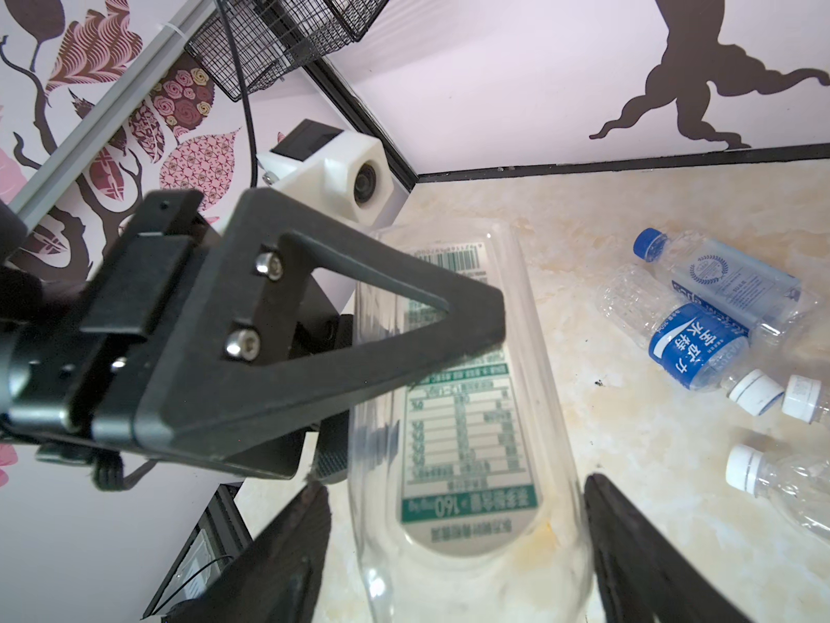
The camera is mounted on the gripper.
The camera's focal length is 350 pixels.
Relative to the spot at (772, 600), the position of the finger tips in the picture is higher.
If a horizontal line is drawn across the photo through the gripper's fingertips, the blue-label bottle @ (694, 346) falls above it.
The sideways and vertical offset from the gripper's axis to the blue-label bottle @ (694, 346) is 8.1 inches to the right and 3.1 inches down.
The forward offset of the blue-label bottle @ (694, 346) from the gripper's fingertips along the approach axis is 7.1 inches.
